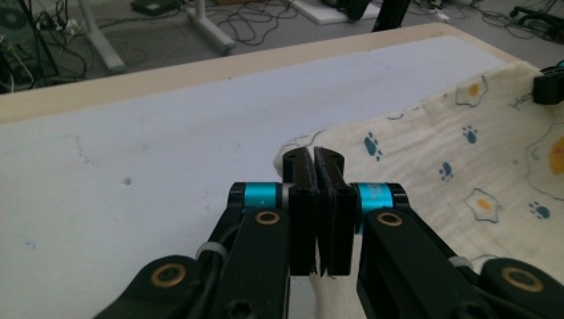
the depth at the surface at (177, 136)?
Roughly 0.233 metres
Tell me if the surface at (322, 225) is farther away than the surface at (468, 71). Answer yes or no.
No
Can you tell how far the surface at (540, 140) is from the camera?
Roughly 0.238 metres
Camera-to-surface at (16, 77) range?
Roughly 1.172 metres
